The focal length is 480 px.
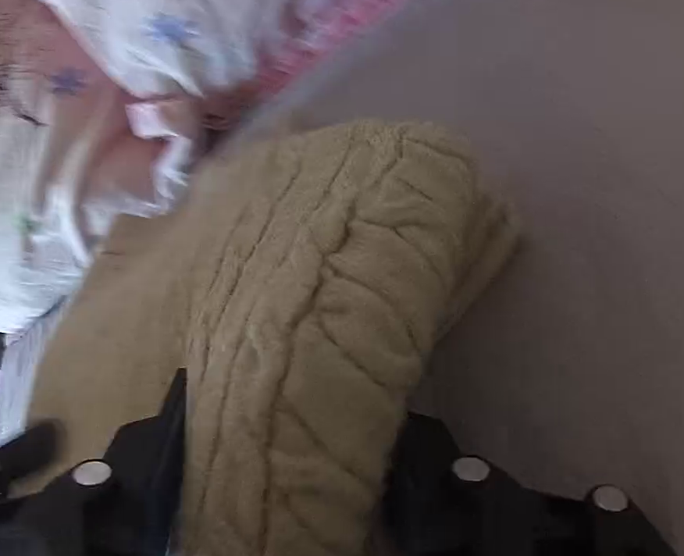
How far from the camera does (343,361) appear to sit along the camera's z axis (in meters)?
0.09

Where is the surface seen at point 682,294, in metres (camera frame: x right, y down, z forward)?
(0.075, 0.004, 0.087)

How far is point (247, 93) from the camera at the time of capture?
0.24 metres

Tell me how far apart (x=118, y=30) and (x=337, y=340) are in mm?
199

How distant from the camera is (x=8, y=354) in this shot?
2.121ft

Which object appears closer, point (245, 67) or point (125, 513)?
point (125, 513)

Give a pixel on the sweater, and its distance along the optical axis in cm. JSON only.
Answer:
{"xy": [322, 299], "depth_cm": 9.3}

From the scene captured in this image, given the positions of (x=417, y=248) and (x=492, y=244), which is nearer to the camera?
(x=417, y=248)

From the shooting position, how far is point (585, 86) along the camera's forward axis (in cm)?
11.7

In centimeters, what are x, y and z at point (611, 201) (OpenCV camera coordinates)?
(6.7, -1.8, 10.5)

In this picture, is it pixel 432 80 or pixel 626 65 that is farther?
pixel 432 80

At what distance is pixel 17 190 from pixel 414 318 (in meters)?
0.34

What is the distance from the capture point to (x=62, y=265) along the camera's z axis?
0.36 m

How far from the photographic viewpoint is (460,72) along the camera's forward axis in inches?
5.99

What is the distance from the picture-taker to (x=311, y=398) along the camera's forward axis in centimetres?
8.5

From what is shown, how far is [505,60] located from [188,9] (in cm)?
13.4

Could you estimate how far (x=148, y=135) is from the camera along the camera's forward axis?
0.26 metres

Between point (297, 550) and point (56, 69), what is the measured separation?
0.31m
